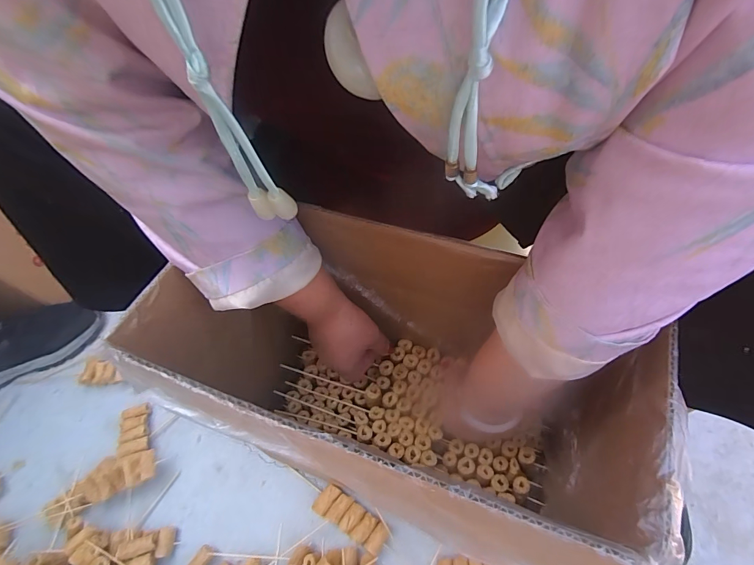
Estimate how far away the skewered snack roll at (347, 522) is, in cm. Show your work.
Edge pixels: (319, 493), (385, 543)
True size ≈ 11.1 cm
Size in pixels = √((385 - 319)² + (543 - 493)²) = 83 px
Focal length ≈ 380 px
Depth = focal length × true size / size in pixels = 380 × 11.1 / 83 = 50.8 cm
